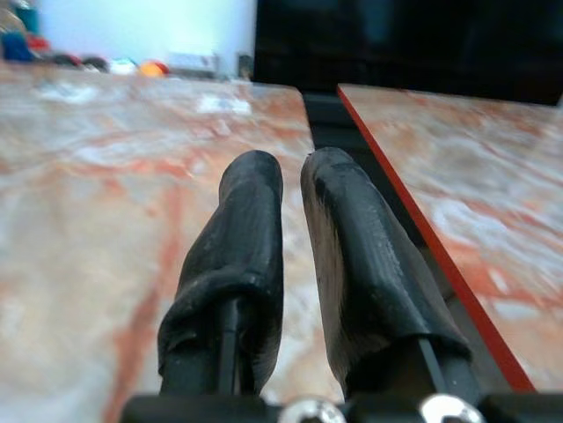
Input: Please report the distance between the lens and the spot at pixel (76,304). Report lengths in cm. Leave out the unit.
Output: 25
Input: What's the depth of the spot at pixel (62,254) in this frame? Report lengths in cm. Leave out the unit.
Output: 29
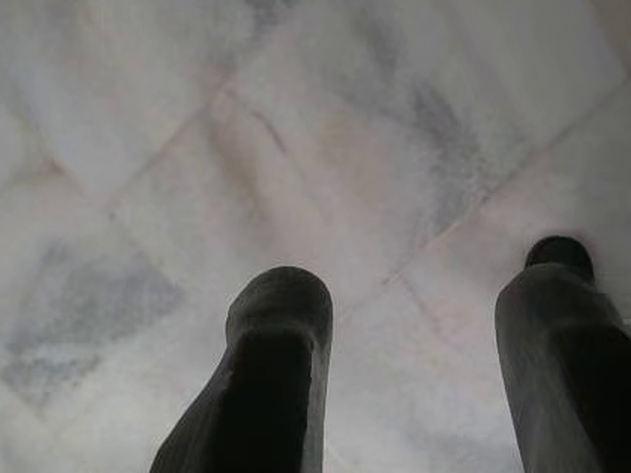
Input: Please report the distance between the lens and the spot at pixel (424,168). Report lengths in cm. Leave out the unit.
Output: 61
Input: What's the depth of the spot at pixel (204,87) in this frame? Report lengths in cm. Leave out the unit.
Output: 67
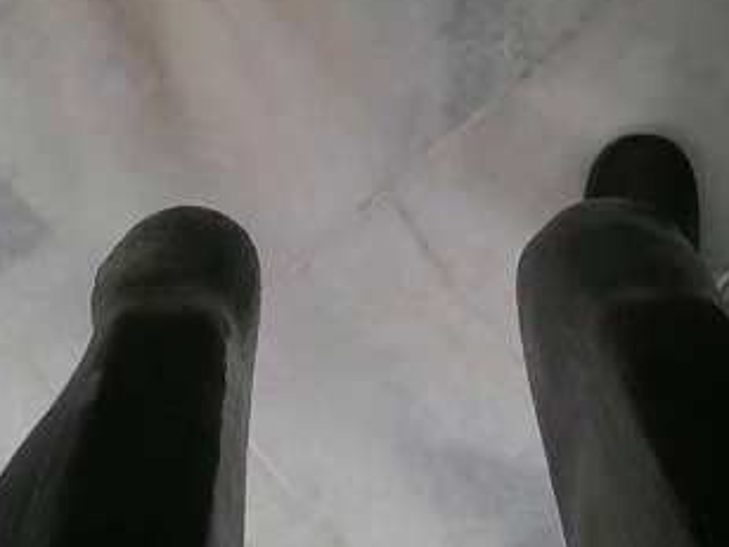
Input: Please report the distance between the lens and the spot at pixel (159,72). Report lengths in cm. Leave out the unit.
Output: 64
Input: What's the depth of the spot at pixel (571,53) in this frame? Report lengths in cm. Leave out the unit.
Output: 59
